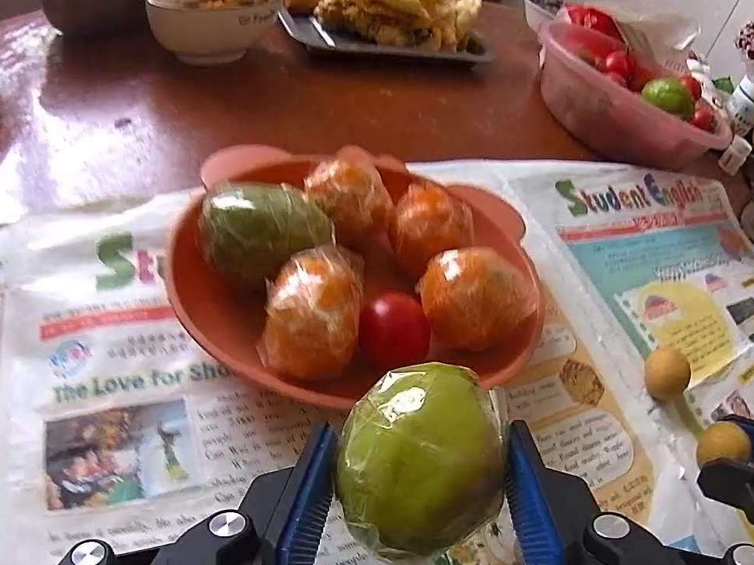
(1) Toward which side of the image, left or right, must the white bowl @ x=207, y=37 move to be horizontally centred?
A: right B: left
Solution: A
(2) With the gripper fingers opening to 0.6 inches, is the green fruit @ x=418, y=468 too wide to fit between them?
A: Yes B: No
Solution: A
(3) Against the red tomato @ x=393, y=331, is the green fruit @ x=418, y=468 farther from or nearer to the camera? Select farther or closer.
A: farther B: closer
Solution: B
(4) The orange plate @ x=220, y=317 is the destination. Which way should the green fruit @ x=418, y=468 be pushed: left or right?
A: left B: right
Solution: A
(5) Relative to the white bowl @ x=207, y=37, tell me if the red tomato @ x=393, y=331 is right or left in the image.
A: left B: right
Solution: B
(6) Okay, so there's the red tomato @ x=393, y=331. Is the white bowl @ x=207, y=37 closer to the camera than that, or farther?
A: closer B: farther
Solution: B
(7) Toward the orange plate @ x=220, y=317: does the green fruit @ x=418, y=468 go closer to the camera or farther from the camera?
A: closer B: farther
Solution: B
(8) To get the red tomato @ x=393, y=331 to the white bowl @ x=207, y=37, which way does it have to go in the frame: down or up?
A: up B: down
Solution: A
